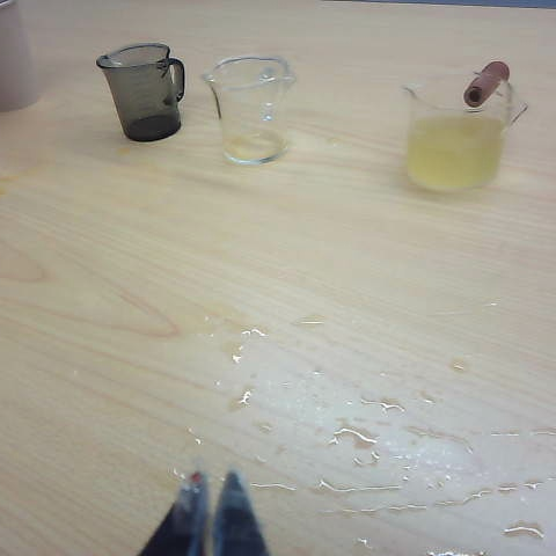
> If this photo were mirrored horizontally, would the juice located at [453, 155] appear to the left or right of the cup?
Left.
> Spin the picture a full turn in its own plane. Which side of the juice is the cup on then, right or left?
Left.
